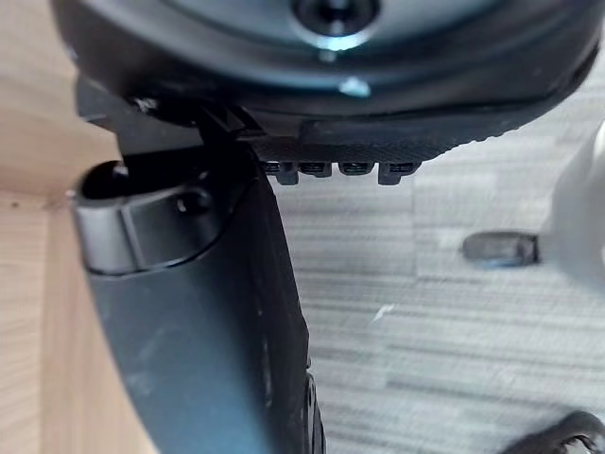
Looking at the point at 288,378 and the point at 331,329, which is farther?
the point at 331,329

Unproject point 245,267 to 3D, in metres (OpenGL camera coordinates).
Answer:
(-0.012, -0.007, -0.053)

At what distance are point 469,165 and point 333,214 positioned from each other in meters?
0.29

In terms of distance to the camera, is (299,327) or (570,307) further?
(570,307)

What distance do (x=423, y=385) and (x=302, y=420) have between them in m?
0.60

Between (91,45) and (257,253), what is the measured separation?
0.04 m

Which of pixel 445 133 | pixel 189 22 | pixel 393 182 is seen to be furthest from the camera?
pixel 393 182

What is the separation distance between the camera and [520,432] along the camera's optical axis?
50.7 centimetres

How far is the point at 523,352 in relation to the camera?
20.50 inches

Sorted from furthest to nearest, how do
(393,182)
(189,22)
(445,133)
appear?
(393,182) → (445,133) → (189,22)

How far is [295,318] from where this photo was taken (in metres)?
0.07

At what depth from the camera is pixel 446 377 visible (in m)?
0.55

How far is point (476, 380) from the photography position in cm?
53.6

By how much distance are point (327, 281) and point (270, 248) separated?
58.6 cm

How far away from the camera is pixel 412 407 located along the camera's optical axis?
570mm

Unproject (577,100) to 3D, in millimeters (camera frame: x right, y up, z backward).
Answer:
(487, 238, -508)

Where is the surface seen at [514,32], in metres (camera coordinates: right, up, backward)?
(0.032, 0.031, -0.043)

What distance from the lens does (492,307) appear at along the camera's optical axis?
0.54m

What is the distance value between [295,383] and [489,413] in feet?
2.11

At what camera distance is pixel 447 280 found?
56.2 cm

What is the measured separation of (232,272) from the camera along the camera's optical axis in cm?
5.0

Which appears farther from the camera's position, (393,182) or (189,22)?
(393,182)

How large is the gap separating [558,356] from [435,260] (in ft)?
0.86
